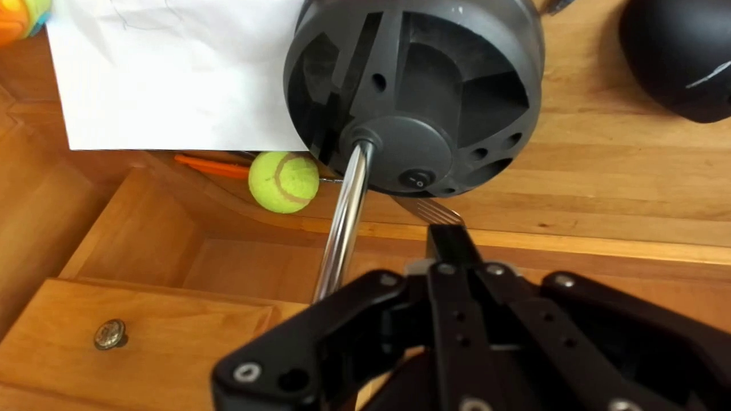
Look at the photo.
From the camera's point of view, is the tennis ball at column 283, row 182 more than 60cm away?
No
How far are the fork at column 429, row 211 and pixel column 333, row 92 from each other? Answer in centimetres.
19.9cm
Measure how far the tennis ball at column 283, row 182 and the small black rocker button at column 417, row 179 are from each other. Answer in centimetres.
14.4cm
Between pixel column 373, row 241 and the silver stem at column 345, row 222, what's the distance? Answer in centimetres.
27.1cm
